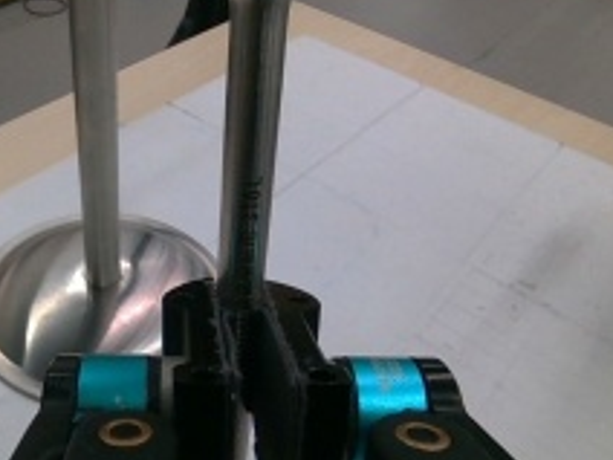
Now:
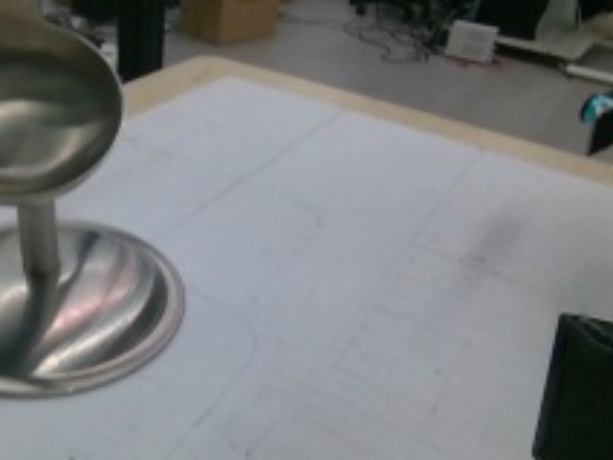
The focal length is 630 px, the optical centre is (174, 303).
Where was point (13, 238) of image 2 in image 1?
[78, 238]
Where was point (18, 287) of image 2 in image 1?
[80, 291]
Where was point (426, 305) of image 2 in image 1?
[465, 336]
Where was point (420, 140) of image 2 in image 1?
[496, 130]
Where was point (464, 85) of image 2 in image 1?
out of view
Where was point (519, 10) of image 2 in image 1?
out of view
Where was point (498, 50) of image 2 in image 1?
out of view
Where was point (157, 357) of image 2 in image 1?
hidden
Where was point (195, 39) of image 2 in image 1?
out of view
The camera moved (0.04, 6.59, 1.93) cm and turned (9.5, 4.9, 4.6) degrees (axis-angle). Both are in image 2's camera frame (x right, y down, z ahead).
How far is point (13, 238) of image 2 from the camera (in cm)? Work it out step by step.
In image 1: (78, 238)
Lens distortion: small
Without the rotation = (78, 238) rotated by (-9.5, -4.9, -4.6) degrees = (21, 353)
Disparity in y = 353 − 238 = 115 px
Pixels from centre = 353 − 303 = 50 px
Depth = (focal length × move down − pixels from centre × move ahead) / disparity = (630 × 6.59 − 50 × 1.93) / 115 = (4151.7 − 96.5) / 115 = 4055.2 / 115 = 35.3 cm
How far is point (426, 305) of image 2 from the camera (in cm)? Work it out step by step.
In image 1: (465, 336)
Lens distortion: small
Without the rotation = (465, 336) rotated by (-9.5, -4.9, -4.6) degrees = (413, 418)
Disparity in y = 418 − 305 = 113 px
Pixels from centre = 418 − 303 = 115 px
Depth = (focal length × move down − pixels from centre × move ahead) / disparity = (630 × 6.59 − 115 × 1.93) / 113 = (4151.7 − 221.95) / 113 = 3929.75 / 113 = 34.8 cm
